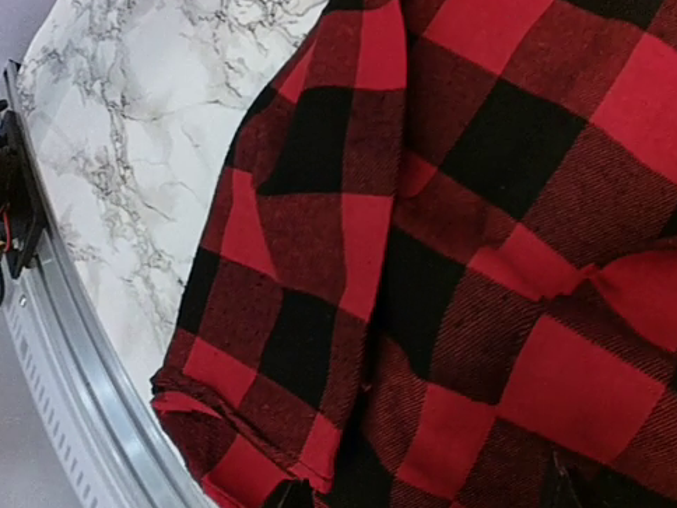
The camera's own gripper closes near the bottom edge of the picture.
<question>Operator check: the flannel left or right of TCP?</question>
<answer>right</answer>
<question>image from the wrist: is it up or down to get on the flannel</question>
<answer>up</answer>
<question>How far must the end effector move forward until its tips are level with the flannel (inches)? Digits only.</question>
<answer>3.2</answer>
